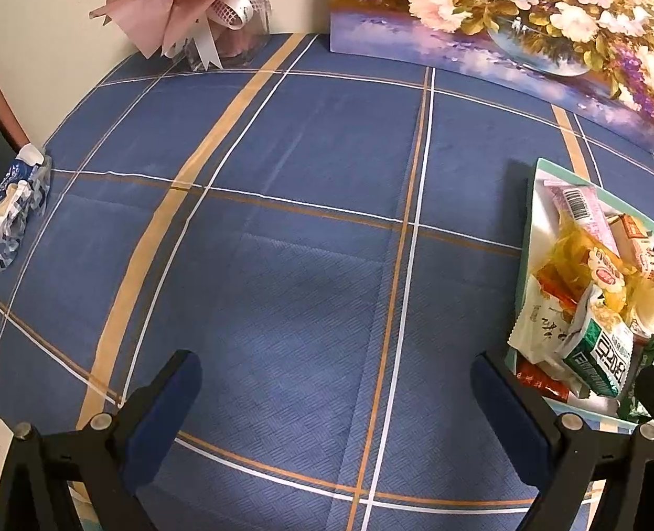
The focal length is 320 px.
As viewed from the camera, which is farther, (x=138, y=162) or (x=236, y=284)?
(x=138, y=162)

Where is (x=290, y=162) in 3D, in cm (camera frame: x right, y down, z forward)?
(-3.6, -10.0, 30.3)

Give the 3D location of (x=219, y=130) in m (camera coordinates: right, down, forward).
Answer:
(-0.126, -0.156, 0.336)

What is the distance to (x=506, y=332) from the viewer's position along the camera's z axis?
0.216 meters

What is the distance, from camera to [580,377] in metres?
0.158

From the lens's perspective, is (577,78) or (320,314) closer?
(320,314)

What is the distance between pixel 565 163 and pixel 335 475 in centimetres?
40.1

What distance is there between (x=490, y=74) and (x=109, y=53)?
78.3 cm

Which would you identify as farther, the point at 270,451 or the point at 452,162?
the point at 452,162

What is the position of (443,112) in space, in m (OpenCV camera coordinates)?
(0.138, -0.182, 0.334)

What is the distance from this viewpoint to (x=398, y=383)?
8.11 inches

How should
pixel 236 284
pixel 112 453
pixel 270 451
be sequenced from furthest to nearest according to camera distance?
pixel 236 284, pixel 270 451, pixel 112 453

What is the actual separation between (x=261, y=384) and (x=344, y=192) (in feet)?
0.578

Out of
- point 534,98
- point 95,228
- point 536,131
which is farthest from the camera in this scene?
point 534,98

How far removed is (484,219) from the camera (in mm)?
263

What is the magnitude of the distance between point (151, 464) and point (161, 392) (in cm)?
2.2

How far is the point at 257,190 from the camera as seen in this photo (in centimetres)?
28.9

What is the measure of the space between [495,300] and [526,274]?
0.034 meters

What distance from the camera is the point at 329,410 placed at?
20.0cm

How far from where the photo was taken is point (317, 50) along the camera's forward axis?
0.421 m

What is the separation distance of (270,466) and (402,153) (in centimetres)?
29.6

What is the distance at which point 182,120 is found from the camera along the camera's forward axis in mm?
354

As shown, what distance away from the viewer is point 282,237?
0.264 metres
